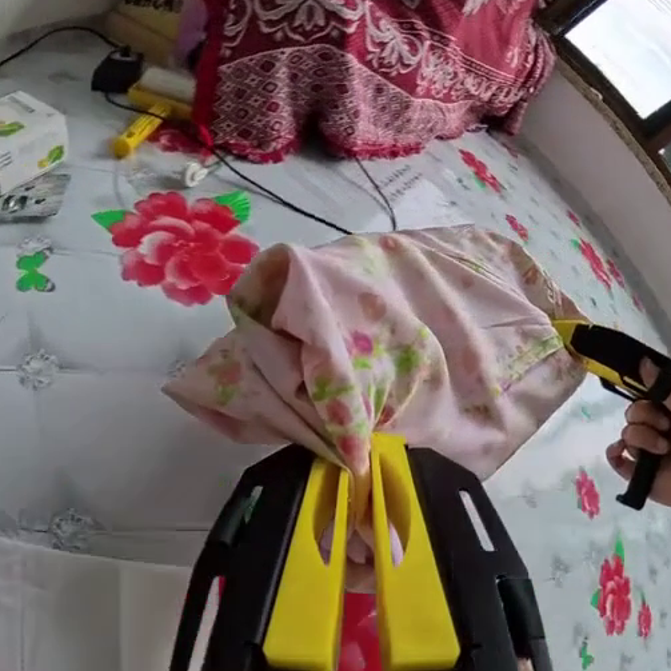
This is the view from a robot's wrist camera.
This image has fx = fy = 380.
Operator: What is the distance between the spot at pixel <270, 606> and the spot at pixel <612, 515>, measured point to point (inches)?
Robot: 23.4
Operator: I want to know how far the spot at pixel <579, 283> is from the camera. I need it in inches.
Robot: 27.8
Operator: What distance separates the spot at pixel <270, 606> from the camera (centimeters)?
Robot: 5.9
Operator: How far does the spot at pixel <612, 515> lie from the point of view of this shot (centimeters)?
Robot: 41.6
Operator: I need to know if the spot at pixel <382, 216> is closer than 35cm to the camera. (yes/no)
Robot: No
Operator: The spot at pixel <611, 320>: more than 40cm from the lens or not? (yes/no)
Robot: Yes
